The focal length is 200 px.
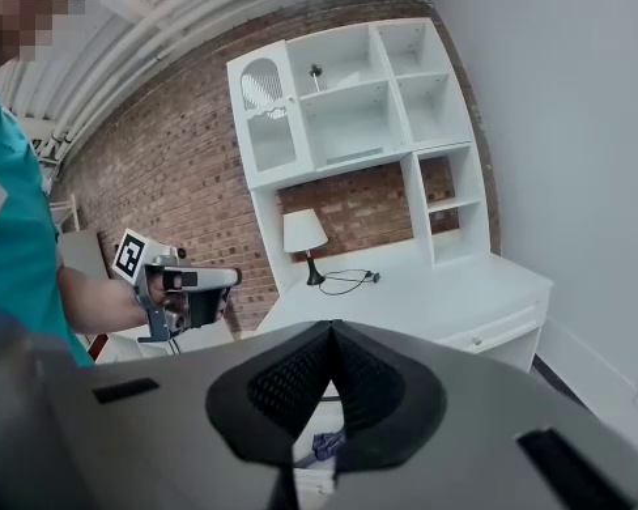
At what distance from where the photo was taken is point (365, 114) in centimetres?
81.1

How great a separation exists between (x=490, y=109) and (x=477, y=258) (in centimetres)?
81.5

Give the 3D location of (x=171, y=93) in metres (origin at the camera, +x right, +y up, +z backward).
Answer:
(-1.126, 1.132, -0.983)

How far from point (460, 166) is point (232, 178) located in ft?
4.142

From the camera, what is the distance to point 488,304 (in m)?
0.467

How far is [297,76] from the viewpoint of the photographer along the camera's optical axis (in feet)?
2.231

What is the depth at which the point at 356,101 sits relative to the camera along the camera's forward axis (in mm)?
734

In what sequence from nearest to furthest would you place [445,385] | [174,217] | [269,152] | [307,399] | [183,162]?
[445,385] < [307,399] < [269,152] < [183,162] < [174,217]

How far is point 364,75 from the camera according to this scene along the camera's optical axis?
0.739 meters

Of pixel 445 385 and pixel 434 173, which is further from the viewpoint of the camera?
pixel 434 173

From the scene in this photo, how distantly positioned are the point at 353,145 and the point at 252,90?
53.9cm

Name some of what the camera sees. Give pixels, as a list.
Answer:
- dark blue scrap (324,443)

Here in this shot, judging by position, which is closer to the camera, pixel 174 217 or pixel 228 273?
pixel 228 273

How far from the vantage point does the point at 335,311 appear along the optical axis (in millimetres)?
697

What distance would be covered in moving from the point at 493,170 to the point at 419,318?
102.3 cm

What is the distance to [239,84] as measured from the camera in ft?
2.132

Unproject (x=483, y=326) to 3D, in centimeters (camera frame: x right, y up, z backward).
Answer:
(45.8, -22.1, -45.3)

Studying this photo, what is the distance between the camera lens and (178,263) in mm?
273
